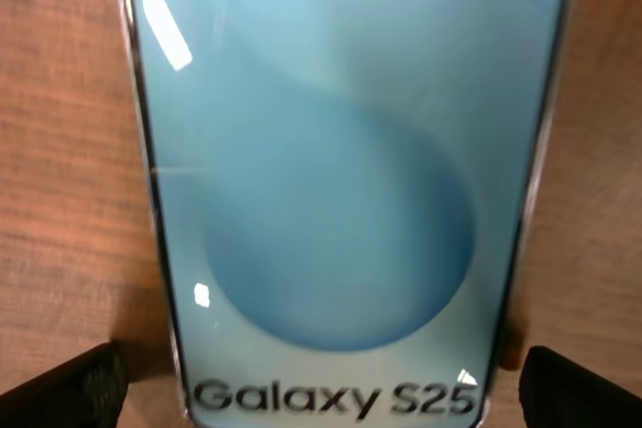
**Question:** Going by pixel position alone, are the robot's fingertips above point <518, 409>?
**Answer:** yep

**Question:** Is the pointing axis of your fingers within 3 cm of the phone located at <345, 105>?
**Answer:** nope

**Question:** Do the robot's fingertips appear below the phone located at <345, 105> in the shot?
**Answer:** yep

